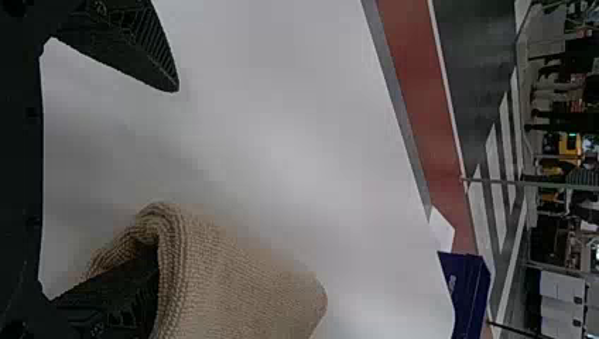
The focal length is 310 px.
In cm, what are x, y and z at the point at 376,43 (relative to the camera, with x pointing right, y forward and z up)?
(48.4, 192.0, 79.0)

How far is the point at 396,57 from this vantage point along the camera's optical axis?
212.9cm

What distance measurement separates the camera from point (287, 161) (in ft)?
0.936

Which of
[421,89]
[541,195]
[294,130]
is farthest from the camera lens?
[541,195]

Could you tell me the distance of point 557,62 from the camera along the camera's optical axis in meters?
5.648

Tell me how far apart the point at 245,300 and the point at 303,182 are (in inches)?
5.27

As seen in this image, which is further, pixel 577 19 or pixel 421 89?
pixel 577 19

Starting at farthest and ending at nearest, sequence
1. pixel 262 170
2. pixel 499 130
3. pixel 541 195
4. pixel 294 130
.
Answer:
1. pixel 541 195
2. pixel 499 130
3. pixel 294 130
4. pixel 262 170

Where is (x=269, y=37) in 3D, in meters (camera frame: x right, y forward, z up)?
(-0.026, 0.263, 0.113)

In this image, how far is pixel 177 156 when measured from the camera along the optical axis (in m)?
0.210

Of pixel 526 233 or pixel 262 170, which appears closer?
pixel 262 170

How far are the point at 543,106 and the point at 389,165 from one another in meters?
7.101

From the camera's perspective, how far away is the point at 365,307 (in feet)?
1.312

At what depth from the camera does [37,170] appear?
8.4 centimetres

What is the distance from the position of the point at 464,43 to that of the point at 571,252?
500.2cm

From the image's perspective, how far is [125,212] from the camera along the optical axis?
187 mm

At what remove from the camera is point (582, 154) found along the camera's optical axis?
5.773m

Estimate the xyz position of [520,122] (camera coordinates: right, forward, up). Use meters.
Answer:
(3.850, 5.282, 0.804)

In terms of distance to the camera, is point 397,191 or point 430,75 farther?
point 430,75

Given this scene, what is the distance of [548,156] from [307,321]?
7286mm

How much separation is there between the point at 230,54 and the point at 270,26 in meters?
0.051

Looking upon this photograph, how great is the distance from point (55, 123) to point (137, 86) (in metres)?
0.049

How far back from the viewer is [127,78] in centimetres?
18.5
